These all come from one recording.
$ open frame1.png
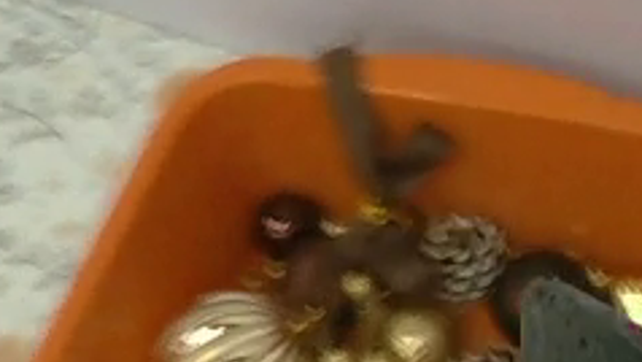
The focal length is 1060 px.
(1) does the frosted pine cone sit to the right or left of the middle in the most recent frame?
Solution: right
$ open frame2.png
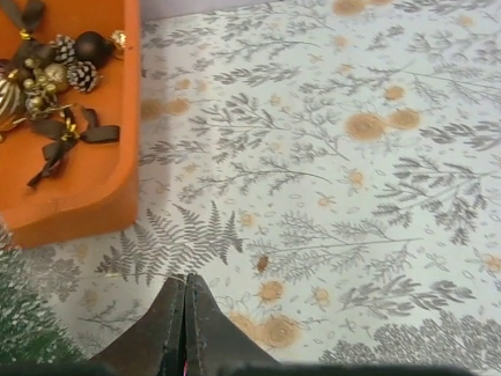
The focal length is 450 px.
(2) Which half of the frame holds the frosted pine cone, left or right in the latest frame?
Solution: left
